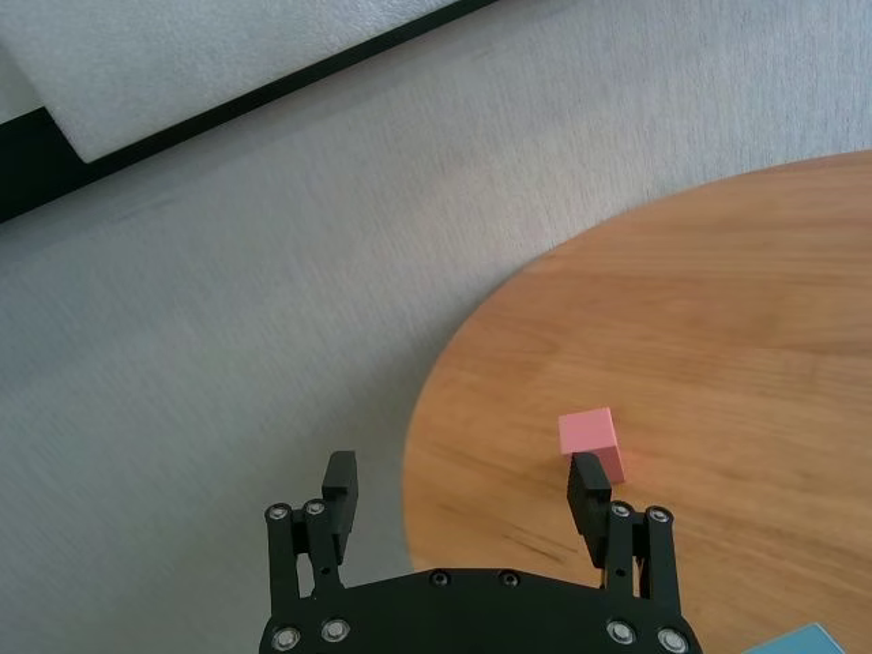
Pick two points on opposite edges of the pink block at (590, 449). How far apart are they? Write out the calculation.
Real span ≈ 2.7 cm
Opposite edges: (567, 454), (616, 444)
Span in pixels = √((616 − 567)² + (454 − 444)²) = 50 px
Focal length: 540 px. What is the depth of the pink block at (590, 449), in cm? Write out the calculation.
Distance from the camera = focal length × real span ÷ span in pixels = 540 × 2.7 ÷ 50 = 29.2 cm
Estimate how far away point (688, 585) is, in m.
0.243
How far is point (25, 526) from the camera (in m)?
0.491
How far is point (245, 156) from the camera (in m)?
0.437
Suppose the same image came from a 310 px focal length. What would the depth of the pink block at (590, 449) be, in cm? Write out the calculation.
Distance from the camera = focal length × real span ÷ span in pixels = 310 × 2.7 ÷ 50 = 16.7 cm
